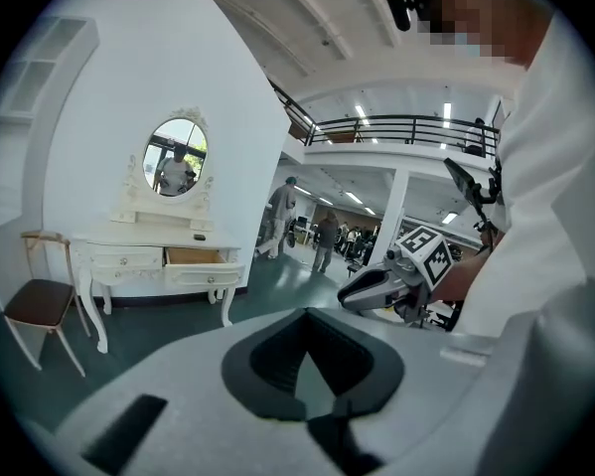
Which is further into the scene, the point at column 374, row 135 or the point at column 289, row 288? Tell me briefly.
the point at column 374, row 135
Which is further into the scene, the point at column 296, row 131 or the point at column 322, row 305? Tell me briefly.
the point at column 296, row 131
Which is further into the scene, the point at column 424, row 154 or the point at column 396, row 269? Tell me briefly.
the point at column 424, row 154
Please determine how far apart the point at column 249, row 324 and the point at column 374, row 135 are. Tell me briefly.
3.77 m
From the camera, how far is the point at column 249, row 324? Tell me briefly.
Approximately 0.08 m.
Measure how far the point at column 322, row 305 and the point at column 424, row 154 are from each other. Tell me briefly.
Somewhere around 2.74 m.
